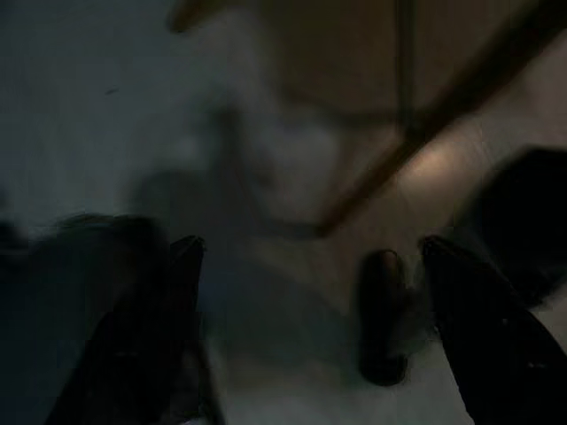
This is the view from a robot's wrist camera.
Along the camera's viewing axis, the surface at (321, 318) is 0.49 meters out.
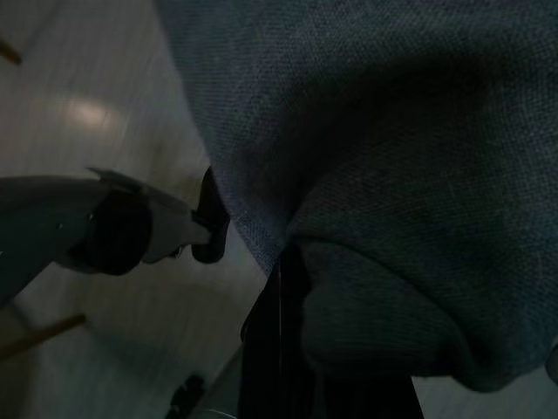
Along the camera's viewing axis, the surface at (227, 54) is 0.07 meters out.
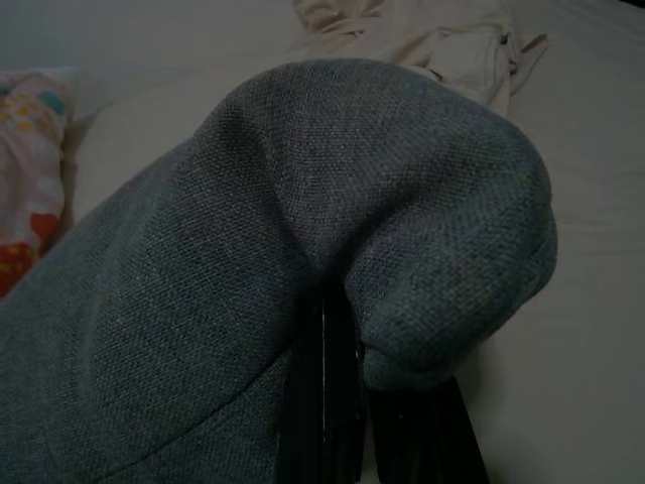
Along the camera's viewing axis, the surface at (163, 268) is 0.09 meters out.
